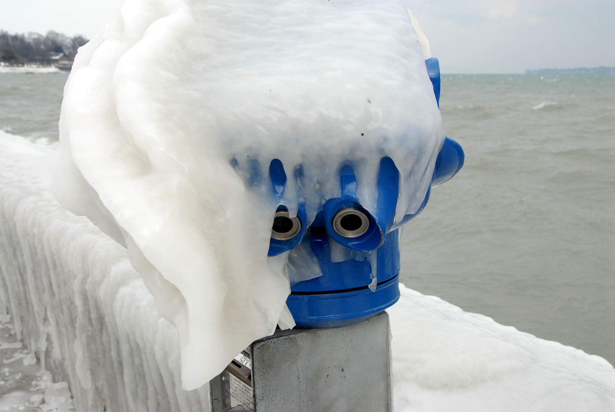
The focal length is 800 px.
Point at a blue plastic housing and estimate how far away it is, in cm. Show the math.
Position in the image: (362, 250)
Edge pixels: (303, 325), (438, 61)
Apparent size = √((438 − 303)² + (325 − 61)²) = 297 px
True size ≈ 38.0 cm
Depth = focal length × true size ÷ apparent size = 800 × 38.0 ÷ 297 = 102.4 cm
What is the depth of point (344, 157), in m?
0.942
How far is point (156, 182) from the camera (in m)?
0.890
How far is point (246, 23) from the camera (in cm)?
104.1
